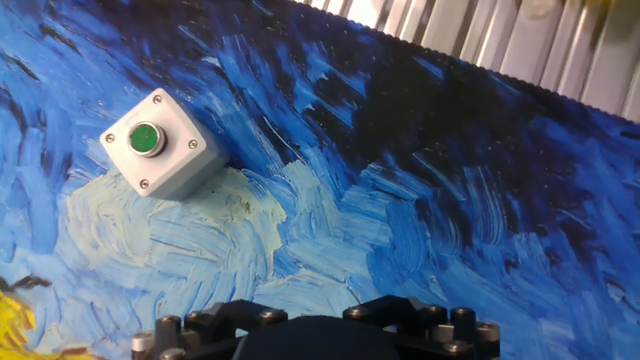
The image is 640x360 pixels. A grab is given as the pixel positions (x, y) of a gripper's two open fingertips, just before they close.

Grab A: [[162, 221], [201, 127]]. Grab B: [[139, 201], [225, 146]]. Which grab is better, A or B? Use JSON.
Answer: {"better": "B", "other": "finger_hits_object"}

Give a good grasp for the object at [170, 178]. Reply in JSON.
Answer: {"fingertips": [[122, 177], [201, 113]]}

